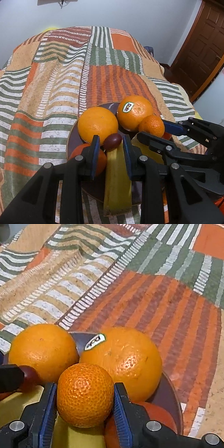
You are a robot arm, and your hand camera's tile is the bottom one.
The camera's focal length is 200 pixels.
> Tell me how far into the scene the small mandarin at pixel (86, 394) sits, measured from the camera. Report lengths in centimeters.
9.7
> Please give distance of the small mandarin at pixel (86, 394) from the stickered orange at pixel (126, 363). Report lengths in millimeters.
47
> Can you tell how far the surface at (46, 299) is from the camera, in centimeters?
24.9
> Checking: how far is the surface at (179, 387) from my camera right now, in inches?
6.8
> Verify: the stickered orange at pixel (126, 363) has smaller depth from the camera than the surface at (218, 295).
yep
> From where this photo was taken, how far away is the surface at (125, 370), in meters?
0.135
